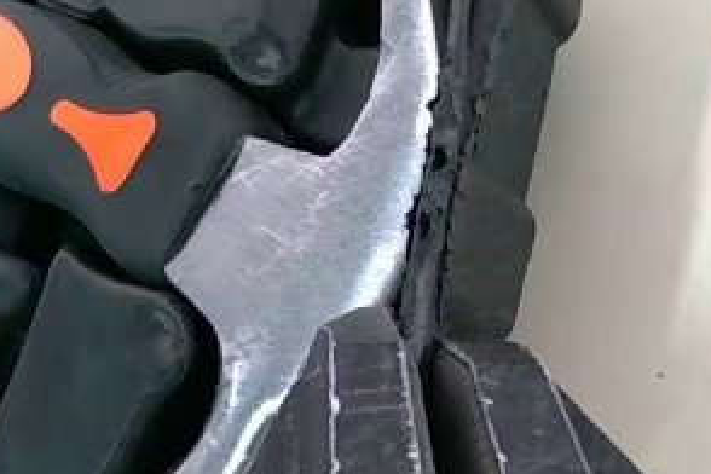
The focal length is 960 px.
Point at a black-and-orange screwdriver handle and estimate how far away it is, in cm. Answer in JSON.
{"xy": [112, 143], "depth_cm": 14.3}
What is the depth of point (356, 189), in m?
0.109
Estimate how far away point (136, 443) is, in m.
0.130
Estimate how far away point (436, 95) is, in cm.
10.5
